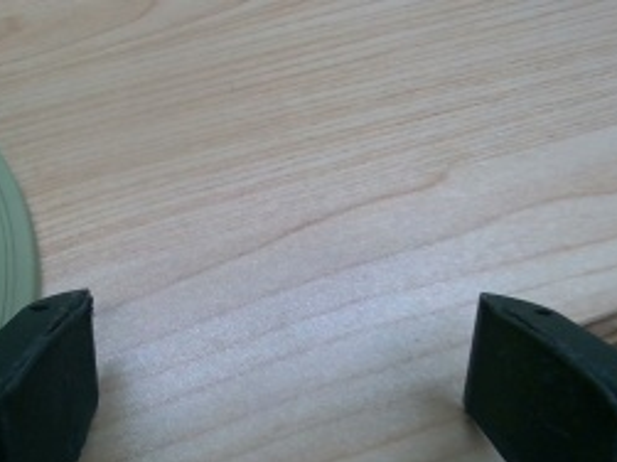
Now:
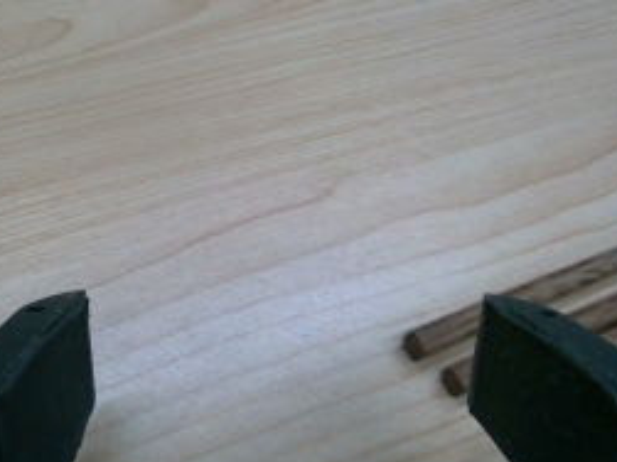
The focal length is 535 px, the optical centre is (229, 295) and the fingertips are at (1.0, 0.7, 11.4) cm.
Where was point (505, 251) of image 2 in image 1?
out of view
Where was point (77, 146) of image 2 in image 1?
[163, 126]
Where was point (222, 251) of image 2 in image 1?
[321, 243]
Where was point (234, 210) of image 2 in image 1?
[334, 196]
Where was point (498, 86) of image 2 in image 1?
out of view
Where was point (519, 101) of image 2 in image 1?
out of view
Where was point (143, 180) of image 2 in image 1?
[234, 163]
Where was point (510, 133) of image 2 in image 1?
out of view
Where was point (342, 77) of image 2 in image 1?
[454, 48]
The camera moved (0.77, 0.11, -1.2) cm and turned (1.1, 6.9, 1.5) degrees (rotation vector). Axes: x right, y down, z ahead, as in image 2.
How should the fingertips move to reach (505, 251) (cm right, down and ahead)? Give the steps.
In image 1: out of view, so can't triangulate
Depth: about 14.7 cm
Right of the camera = (x - centre x) * depth / focal length = (505 - 229) * 14.7 / 535 = 7.6 cm
Down from the camera = (y - centre y) * depth / focal length = (251 - 295) * 14.7 / 535 = -1.2 cm
Offset = (right, down, depth) - fingertips = (7.6, -1.2, 14.7) - (1.0, 0.7, 11.4) = (6.6, -1.9, 3.3) cm
Between the fingers? no
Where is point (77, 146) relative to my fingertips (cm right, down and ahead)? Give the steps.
In image 1: (163, 126)
Lens distortion: small, but the point shifts too little to triangulate reliably
Depth: about 14.9 cm
Right of the camera = (x - centre x) * depth / focal length = (77 - 229) * 14.9 / 535 = -4.2 cm
Down from the camera = (y - centre y) * depth / focal length = (146 - 295) * 14.9 / 535 = -4.1 cm
Offset = (right, down, depth) - fingertips = (-4.2, -4.1, 14.9) - (1.0, 0.7, 11.4) = (-5.2, -4.8, 3.5) cm
Between the fingers? no
